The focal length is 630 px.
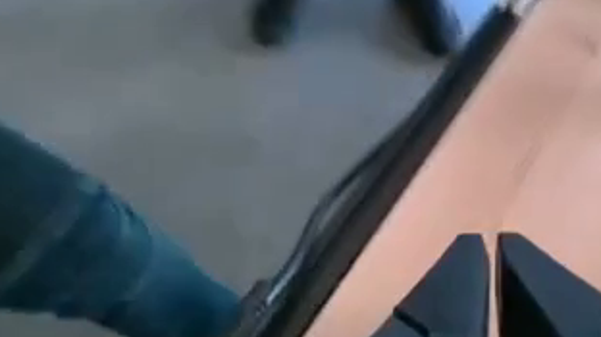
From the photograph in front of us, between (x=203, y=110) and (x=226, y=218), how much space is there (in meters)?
0.25

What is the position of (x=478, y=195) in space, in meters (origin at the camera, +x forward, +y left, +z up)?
(0.326, -0.095, -0.015)

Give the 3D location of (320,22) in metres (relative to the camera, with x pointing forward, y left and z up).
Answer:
(1.449, -0.051, 0.335)

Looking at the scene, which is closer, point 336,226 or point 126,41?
point 336,226

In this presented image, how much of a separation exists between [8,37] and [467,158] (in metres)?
1.30

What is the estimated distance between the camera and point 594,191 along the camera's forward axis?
1.070 feet

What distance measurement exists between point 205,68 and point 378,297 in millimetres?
1129

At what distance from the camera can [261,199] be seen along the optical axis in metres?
1.18

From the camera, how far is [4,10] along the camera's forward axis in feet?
4.79

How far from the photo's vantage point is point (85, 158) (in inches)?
48.77

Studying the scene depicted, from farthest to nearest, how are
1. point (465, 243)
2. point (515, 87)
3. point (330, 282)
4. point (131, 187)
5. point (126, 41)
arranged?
point (126, 41)
point (131, 187)
point (515, 87)
point (330, 282)
point (465, 243)

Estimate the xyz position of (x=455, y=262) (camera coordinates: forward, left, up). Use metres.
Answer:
(0.088, -0.022, -0.014)

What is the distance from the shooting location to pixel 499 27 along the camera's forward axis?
0.40m

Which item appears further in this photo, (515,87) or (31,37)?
(31,37)

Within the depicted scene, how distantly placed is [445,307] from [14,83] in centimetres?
139.7

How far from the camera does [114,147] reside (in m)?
1.25

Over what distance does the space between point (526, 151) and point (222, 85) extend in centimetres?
104.7

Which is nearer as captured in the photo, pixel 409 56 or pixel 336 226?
pixel 336 226

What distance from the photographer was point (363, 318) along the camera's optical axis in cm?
28.8

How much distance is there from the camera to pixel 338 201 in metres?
0.33

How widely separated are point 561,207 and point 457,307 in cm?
27.5

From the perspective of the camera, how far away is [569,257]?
0.996 ft

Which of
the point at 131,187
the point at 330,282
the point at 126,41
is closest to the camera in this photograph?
the point at 330,282
